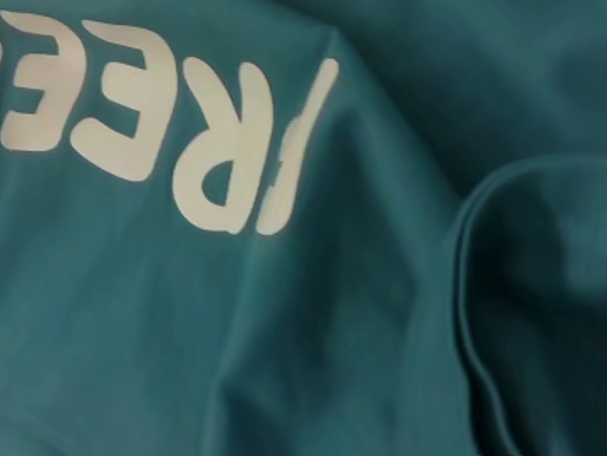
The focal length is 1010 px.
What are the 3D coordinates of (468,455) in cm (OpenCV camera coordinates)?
(3.6, 5.0, 22.6)

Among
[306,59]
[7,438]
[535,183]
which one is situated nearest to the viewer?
[535,183]

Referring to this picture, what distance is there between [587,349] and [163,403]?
123 mm

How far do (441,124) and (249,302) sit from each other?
0.066 metres

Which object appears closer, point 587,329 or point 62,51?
point 587,329

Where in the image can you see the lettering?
(148, 129)

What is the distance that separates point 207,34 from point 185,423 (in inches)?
4.33

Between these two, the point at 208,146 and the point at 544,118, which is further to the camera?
the point at 208,146

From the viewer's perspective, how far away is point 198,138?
0.986 ft

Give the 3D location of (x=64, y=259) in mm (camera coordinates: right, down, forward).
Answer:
(-76, 10, 320)

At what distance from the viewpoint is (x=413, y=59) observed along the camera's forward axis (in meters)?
0.266

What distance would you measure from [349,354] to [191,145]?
0.293 feet

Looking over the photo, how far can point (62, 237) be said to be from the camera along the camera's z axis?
0.322 meters

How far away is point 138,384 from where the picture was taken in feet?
0.974

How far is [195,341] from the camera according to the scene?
11.31 inches

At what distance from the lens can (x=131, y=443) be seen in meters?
0.294

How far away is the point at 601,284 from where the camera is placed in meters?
0.217

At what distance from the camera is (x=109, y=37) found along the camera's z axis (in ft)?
1.024
